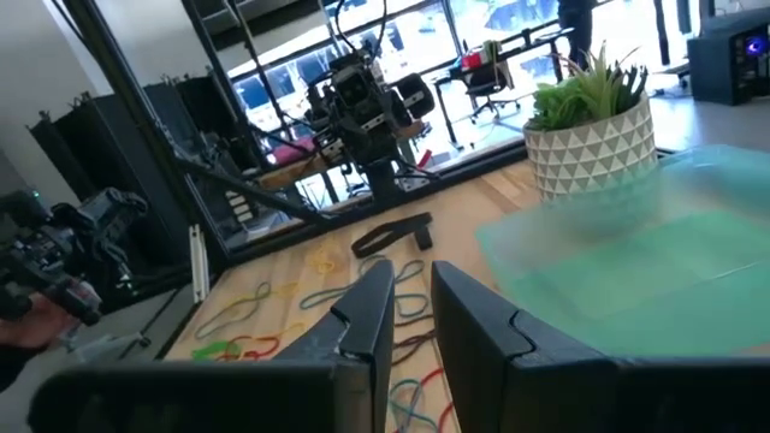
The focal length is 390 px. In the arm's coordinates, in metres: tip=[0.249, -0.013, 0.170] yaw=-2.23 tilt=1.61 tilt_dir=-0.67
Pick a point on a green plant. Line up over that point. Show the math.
Green plant: pixel (599, 92)
Going straight down, the gripper lands: below the picture
Error right in the picture: about 0.210 m
Error up in the picture: about 0.316 m
Picture right, in the arm's axes = (cos(yaw), sin(yaw)) = (cos(-2.23), sin(-2.23)) = (-0.612, -0.790)
Picture up, in the arm's axes = (-sin(yaw), cos(yaw)) = (0.790, -0.612)
Move = error right * picture right + error up * picture up = 0.210 * (-0.612, -0.790) + 0.316 * (0.790, -0.612) = (0.121, -0.359) m
Goal = tip + move = (0.249, -0.013) + (0.121, -0.359) = (0.370, -0.372) m
Distance to move = sqrt(0.121^2 + (-0.359)^2) = 0.379 m
Lined up before moving (within 0.02 m)? 0.379 >= 0.02, so no
